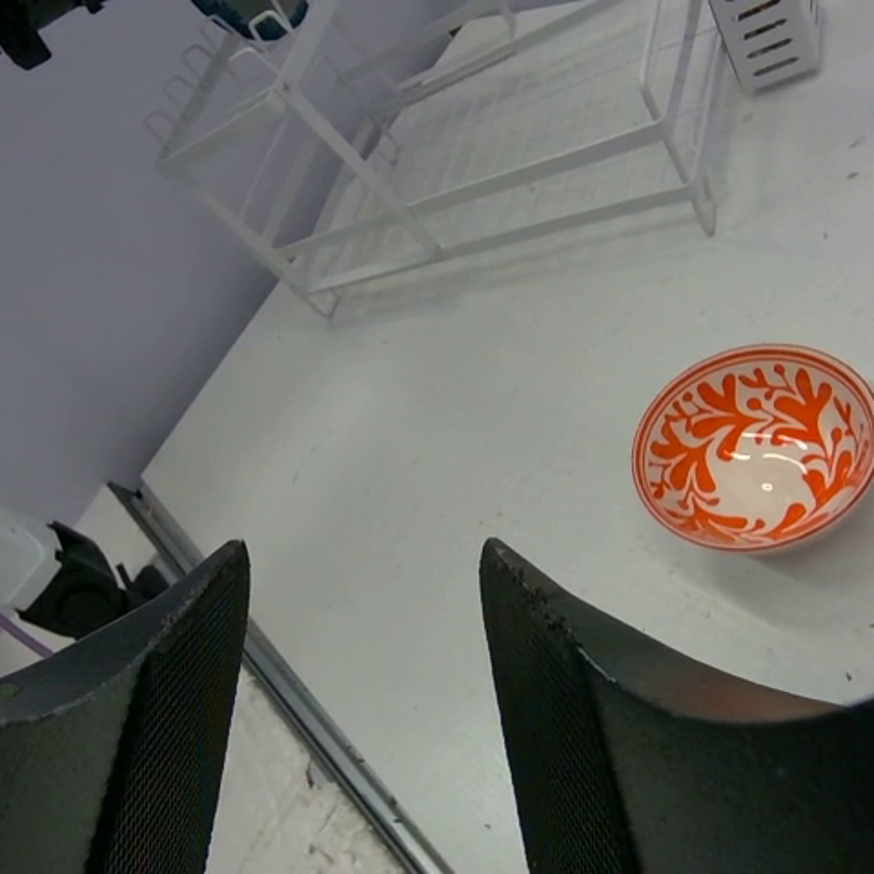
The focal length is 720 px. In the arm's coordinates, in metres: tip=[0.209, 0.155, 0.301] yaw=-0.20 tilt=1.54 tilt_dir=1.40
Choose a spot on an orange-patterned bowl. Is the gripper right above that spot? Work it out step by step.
Orange-patterned bowl: at (762, 445)
Going straight down, the gripper lands at: (760, 780)
Offset right in the picture ~ 0.055 m
Offset up in the picture ~ 0.158 m
Picture right, in the arm's axes = (cos(yaw), sin(yaw)) = (cos(-0.20), sin(-0.20)) = (0.980, -0.199)
Picture up, in the arm's axes = (-sin(yaw), cos(yaw)) = (0.199, 0.980)
Move = offset right * picture right + offset up * picture up = 0.055 * (0.980, -0.199) + 0.158 * (0.199, 0.980) = (0.085, 0.144) m
New position = tip + move = (0.209, 0.155) + (0.085, 0.144) = (0.294, 0.299) m
Distance to move = sqrt(0.085**2 + 0.144**2) = 0.167 m
Lined up (within 0.02 m)? 0.167 >= 0.02, so no
